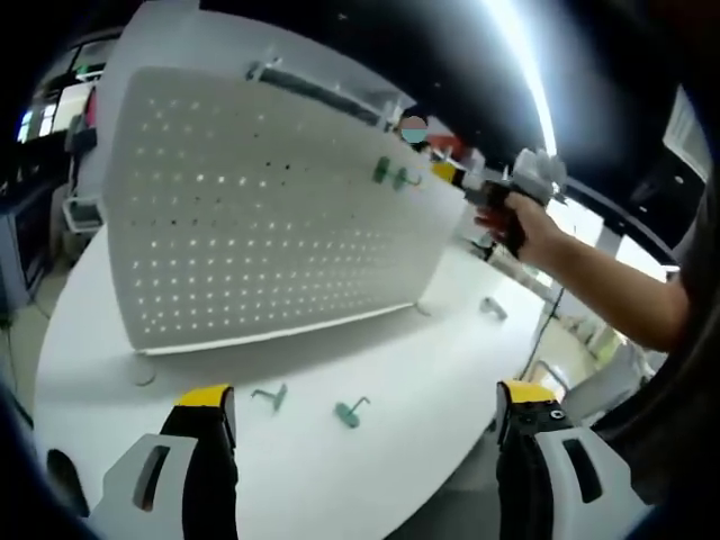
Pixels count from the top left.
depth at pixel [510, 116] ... 253.7 centimetres
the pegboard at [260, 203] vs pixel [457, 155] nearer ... the pegboard at [260, 203]
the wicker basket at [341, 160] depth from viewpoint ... not in the image
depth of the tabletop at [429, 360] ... 48.4 centimetres
